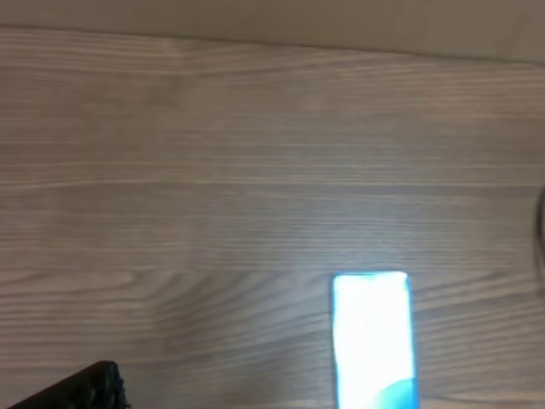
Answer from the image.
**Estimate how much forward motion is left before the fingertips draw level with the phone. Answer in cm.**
About 26.6 cm

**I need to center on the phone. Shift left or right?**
Right

